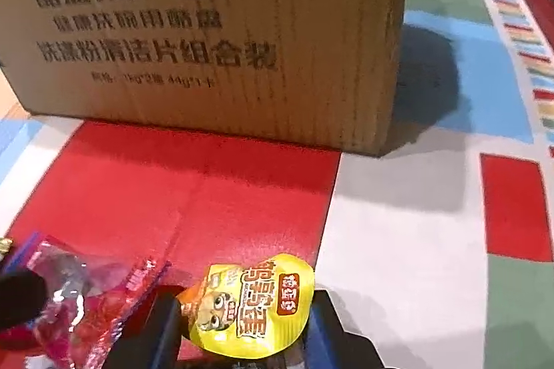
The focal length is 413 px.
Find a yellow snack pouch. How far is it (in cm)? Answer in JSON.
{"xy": [248, 307], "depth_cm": 11.3}
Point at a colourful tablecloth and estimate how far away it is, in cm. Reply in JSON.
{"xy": [513, 199], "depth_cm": 16.3}
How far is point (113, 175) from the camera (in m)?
0.209
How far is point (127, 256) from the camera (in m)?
0.176
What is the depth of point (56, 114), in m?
0.249
